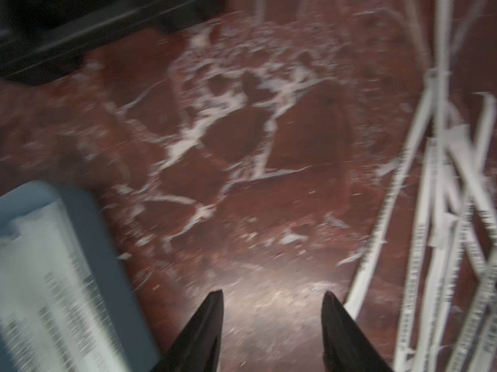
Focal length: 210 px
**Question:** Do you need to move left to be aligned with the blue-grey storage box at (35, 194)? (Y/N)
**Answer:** Y

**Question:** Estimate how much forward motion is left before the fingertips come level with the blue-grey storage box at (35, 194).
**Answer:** 0.116 m

